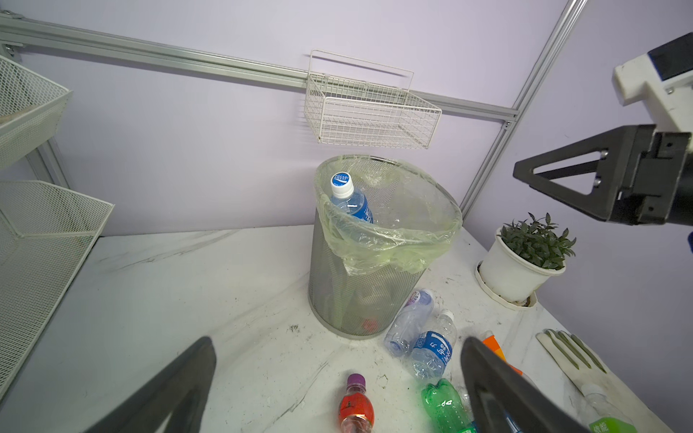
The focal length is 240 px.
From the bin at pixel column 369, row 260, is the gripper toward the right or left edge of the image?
Left
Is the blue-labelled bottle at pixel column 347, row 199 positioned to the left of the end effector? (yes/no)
No
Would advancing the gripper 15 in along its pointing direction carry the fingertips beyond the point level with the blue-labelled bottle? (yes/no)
Yes
